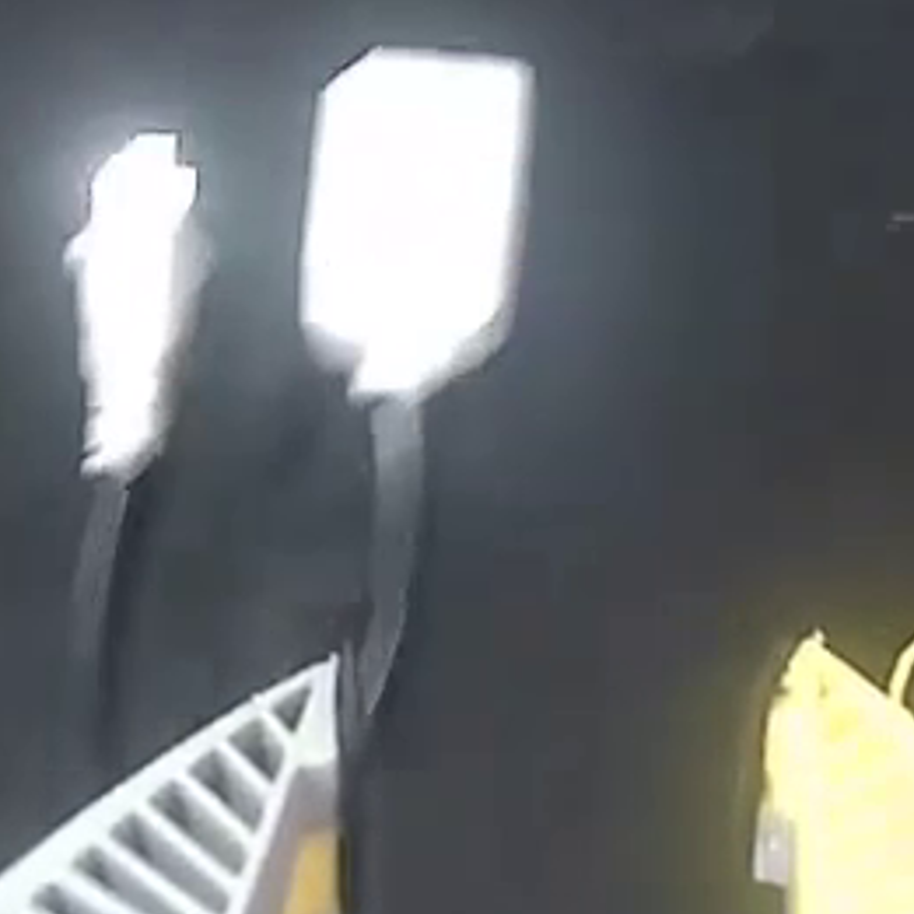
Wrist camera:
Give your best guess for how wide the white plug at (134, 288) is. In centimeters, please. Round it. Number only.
2
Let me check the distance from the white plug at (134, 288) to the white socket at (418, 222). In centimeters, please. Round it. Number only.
5
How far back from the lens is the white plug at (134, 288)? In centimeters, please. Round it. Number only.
28
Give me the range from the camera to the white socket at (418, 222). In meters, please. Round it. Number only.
0.29
